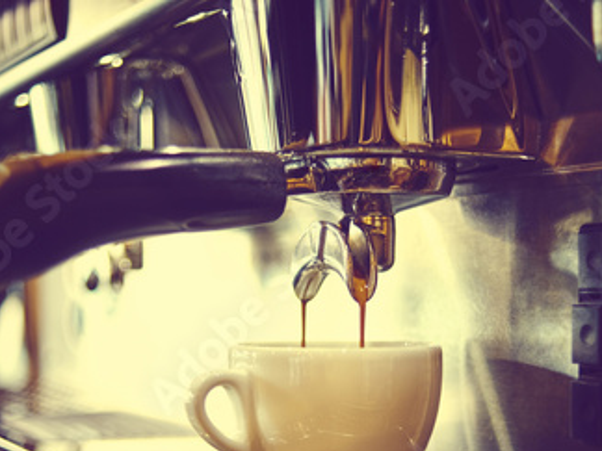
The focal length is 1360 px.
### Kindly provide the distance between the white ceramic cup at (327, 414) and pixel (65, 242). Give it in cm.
About 10.2 cm.

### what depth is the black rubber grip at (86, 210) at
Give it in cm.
It's roughly 39.9 cm from the lens.

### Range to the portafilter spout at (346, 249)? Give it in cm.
Maybe 44.6 cm.

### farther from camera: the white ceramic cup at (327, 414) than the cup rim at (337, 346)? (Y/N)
N

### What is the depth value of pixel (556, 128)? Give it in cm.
The depth is 47.9 cm.

